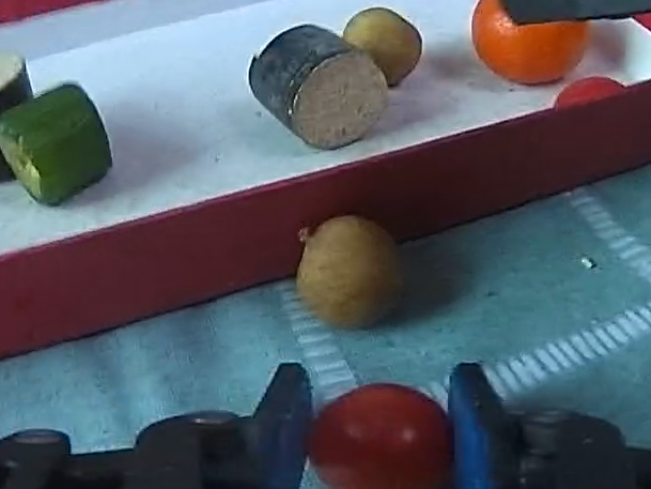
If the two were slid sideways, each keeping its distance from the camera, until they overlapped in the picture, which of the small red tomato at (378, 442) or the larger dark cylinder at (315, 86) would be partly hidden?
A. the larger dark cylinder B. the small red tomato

A.

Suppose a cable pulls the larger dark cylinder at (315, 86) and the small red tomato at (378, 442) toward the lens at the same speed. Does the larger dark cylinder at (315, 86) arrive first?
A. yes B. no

B.

